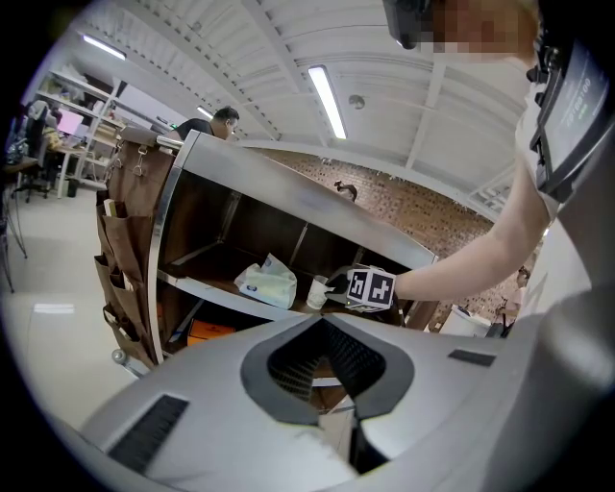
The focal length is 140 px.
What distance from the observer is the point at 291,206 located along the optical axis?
27.0cm

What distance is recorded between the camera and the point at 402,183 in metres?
2.102

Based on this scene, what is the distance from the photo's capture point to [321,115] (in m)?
1.905

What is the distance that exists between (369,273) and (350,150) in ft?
9.309

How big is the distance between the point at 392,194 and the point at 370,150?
92.2 centimetres

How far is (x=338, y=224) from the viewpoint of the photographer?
0.976 feet

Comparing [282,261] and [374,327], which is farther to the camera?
[282,261]

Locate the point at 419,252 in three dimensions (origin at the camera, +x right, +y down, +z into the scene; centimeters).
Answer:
(31.3, 2.5, 36.9)

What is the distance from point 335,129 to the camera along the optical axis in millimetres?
1719

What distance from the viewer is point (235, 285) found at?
361 mm

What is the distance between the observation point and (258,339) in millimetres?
69

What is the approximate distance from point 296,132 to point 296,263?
10.187ft

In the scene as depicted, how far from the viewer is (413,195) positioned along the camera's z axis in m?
2.031

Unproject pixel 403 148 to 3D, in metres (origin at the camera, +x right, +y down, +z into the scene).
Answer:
(1.453, -1.532, 1.856)

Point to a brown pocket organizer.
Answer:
[130,240]

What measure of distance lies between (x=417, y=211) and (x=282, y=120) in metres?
3.014

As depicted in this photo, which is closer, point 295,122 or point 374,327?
point 374,327

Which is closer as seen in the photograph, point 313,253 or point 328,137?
point 313,253
